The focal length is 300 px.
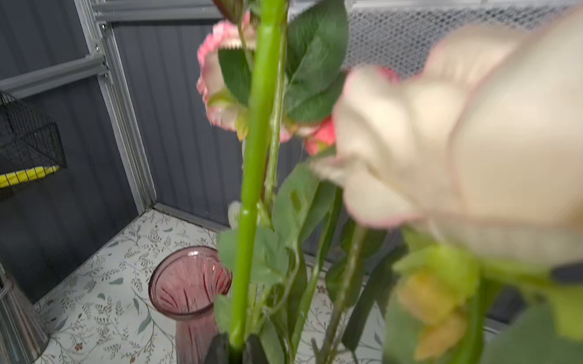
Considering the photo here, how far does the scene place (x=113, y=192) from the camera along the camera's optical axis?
715 millimetres

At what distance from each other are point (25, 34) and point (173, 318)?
567 mm

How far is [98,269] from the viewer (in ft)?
1.989

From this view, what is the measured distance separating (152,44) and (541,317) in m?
0.681

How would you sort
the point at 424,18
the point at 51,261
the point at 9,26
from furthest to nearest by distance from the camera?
the point at 51,261
the point at 9,26
the point at 424,18

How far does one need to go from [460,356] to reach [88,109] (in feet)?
2.495

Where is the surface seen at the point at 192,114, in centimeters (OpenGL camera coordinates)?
(-21.9, 14.0, -62.6)

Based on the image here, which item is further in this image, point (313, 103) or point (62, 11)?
point (62, 11)

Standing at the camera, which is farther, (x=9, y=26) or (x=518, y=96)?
(x=9, y=26)

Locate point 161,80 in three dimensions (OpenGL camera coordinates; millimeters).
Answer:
(-287, 208, -615)

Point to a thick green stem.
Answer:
[256, 143]

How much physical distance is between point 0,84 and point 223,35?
567mm

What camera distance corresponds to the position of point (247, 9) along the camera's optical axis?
14.0 centimetres

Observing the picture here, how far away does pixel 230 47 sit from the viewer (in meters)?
0.147

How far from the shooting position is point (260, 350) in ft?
0.274

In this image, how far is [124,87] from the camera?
0.660 meters

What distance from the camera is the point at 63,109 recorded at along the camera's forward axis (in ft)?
1.844

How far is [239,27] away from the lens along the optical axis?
14.2 centimetres
